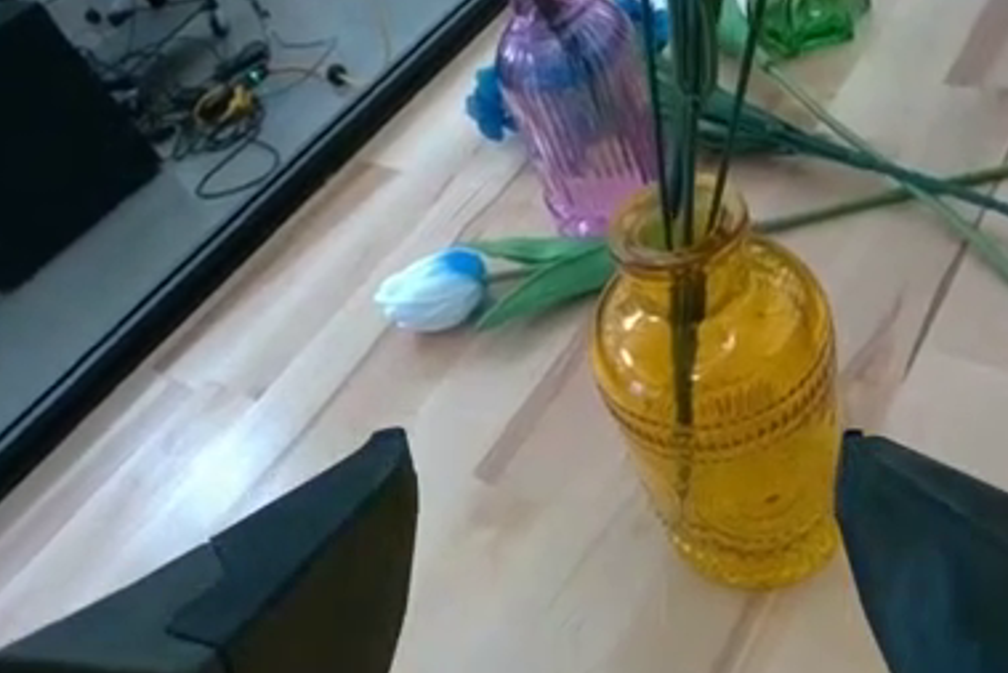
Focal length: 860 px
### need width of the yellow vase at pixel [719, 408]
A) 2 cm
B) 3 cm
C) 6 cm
C

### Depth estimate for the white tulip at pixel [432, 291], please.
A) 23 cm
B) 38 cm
B

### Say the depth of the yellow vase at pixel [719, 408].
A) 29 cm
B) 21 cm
B

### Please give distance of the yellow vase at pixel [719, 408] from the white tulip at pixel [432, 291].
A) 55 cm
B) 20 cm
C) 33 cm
B

